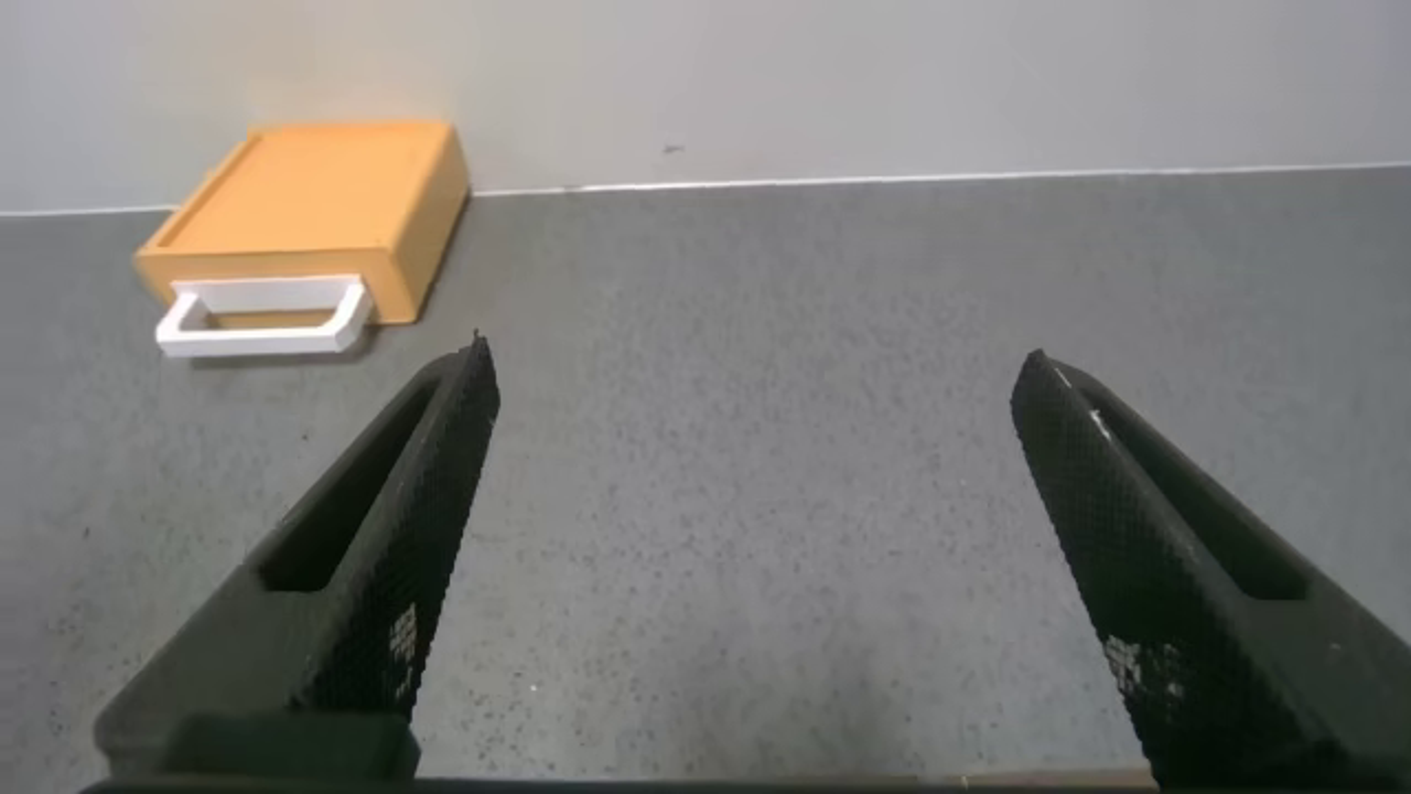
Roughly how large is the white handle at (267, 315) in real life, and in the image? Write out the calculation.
True size ≈ 15.3 cm
Endpoints: (161, 320), (368, 312)
Size in pixels = √((368 - 161)² + (320 - 312)²) = 207 px
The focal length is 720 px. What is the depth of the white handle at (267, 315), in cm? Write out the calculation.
Distance from the camera = focal length · true size / size in pixels = 720 · 15.3 / 207 = 53.2 cm
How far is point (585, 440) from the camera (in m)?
0.494
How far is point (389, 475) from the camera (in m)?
0.093
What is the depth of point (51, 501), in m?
0.474
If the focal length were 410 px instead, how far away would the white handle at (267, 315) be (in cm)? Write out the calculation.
Distance from the camera = focal length · true size / size in pixels = 410 · 15.3 / 207 = 30.3 cm
